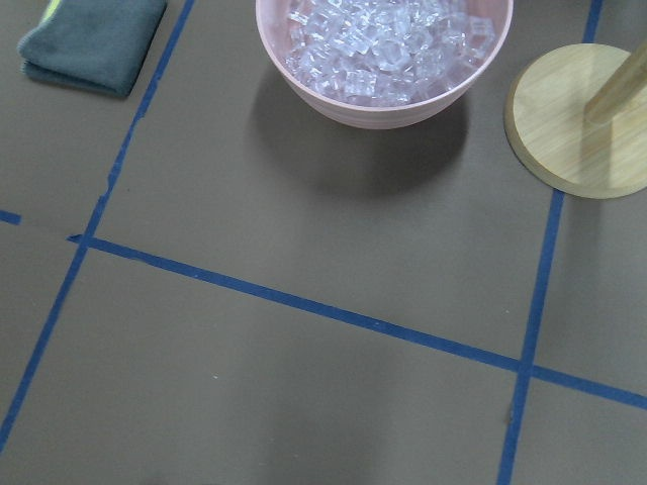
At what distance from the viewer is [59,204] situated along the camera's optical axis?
0.449 m

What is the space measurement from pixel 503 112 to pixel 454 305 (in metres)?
0.191

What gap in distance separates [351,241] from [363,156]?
3.33 inches

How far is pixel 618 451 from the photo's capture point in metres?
0.366

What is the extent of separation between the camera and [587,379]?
14.96 inches

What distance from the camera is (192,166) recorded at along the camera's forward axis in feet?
1.477

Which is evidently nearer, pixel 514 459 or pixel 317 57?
pixel 514 459

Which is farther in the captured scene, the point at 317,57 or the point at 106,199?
the point at 106,199

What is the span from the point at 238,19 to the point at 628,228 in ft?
1.403

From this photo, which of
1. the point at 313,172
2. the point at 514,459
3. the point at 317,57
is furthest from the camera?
the point at 313,172

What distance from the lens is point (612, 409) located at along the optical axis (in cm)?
37.3

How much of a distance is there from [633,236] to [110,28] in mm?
537

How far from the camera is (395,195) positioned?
0.430 meters

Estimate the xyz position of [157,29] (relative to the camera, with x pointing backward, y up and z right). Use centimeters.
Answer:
(-49.1, 22.3, -17.6)

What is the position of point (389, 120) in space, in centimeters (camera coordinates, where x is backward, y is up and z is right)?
(-37.5, 9.7, 5.3)

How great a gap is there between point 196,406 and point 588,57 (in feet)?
1.563

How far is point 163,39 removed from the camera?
488 millimetres

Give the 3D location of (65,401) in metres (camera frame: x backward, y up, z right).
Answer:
(-0.404, -0.140, -0.224)

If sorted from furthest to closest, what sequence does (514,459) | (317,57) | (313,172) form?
(313,172) > (317,57) > (514,459)

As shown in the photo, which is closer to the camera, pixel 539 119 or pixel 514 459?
pixel 514 459

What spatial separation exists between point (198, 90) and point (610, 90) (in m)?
0.373

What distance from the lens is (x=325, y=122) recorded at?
45.2 centimetres

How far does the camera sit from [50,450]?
0.395m
